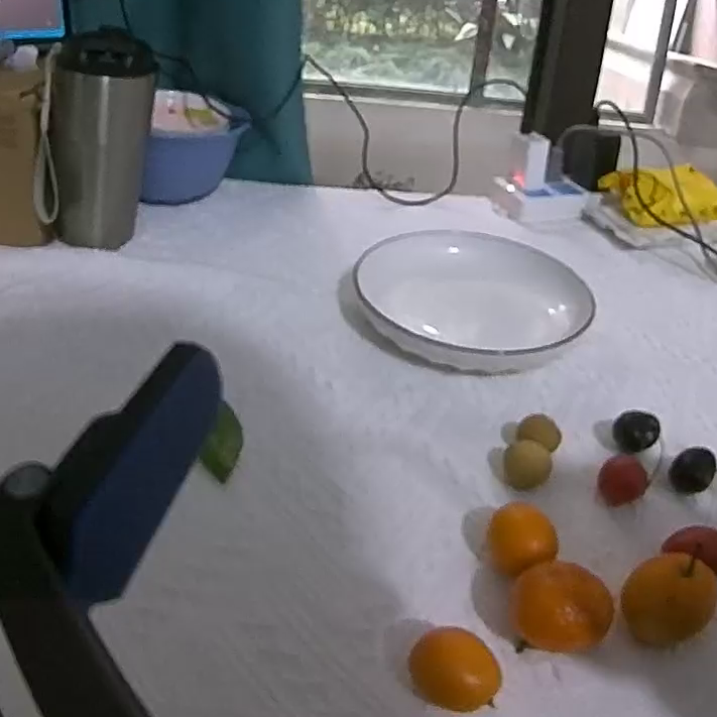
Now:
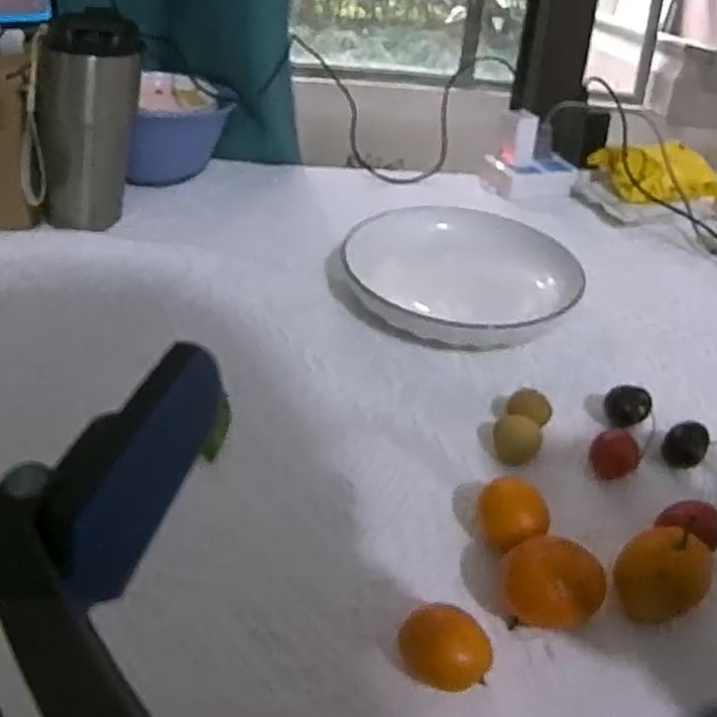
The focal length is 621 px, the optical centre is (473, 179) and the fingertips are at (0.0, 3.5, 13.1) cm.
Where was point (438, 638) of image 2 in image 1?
[448, 660]
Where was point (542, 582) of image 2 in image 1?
[550, 606]
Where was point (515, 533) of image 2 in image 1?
[525, 558]
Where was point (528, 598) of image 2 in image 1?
[537, 622]
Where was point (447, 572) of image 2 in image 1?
[457, 595]
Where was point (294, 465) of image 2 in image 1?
[304, 485]
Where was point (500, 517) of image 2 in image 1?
[510, 542]
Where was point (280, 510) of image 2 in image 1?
[290, 530]
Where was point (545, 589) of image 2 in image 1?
[553, 613]
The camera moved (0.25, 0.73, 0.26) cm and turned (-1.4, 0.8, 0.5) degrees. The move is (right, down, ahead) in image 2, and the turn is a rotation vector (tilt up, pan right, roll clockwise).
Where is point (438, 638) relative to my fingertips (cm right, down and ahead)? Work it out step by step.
Match in image 1: (448, 660)
Lens distortion: too large to triangulate
Depth ~ 17.2 cm
Right of the camera ~ -1.2 cm
Down from the camera ~ 16.0 cm
Offset = (right, down, depth) - fingertips = (-1.2, 16.0, 17.2) - (0.0, 3.5, 13.1) = (-1.2, 12.5, 4.1) cm
Between the fingers? no
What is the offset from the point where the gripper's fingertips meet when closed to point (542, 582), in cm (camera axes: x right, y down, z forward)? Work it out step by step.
Match in image 1: (550, 606)
Lens distortion: too large to triangulate
Depth ~ 20.1 cm
Right of the camera ~ 2.6 cm
Down from the camera ~ 15.5 cm
Offset = (right, down, depth) - fingertips = (2.6, 15.5, 20.1) - (0.0, 3.5, 13.1) = (2.6, 12.0, 7.0) cm
Between the fingers? no
